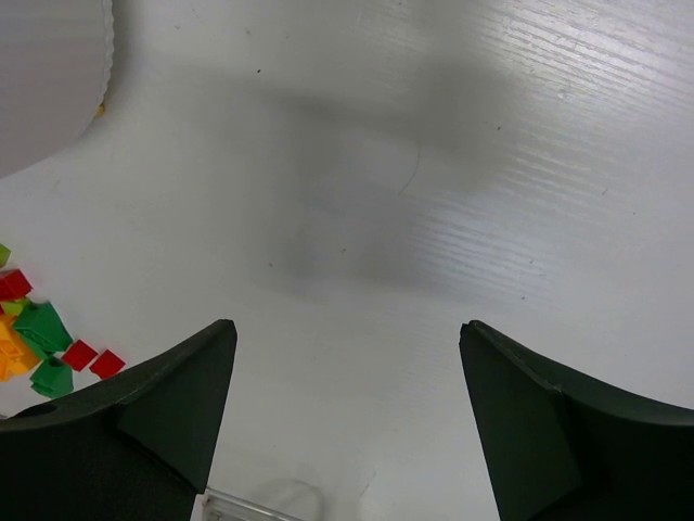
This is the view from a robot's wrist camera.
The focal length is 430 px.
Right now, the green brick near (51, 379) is 25.9 cm from the gripper tips.
